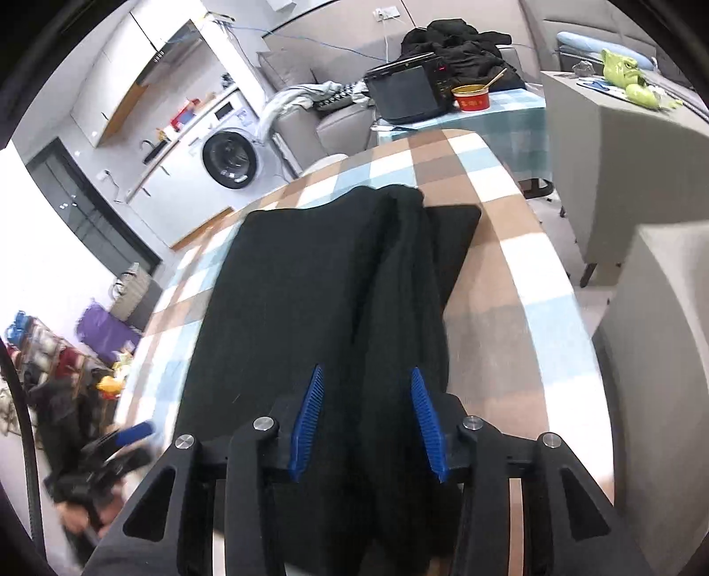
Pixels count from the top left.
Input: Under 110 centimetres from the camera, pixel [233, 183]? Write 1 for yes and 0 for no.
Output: 0
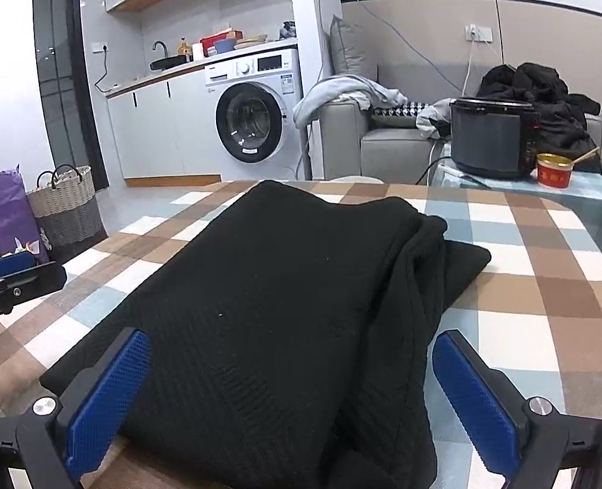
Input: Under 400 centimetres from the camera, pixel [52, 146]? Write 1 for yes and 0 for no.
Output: 1
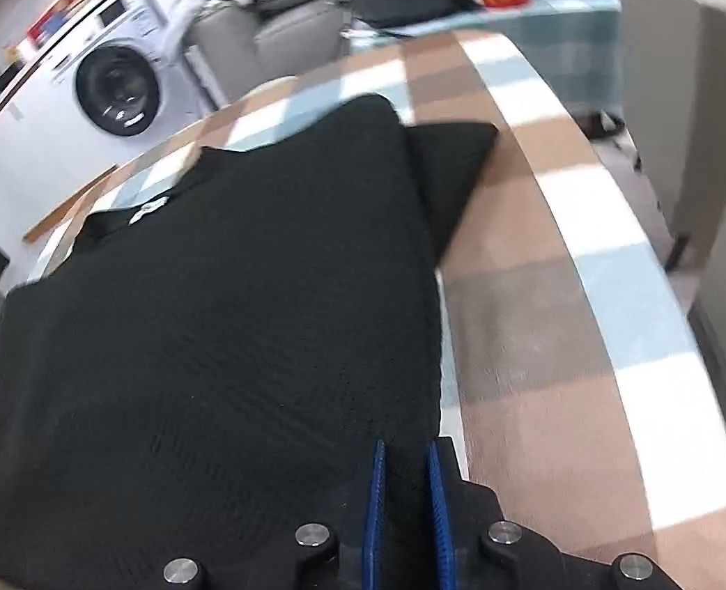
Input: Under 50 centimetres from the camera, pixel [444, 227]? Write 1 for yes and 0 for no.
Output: 1
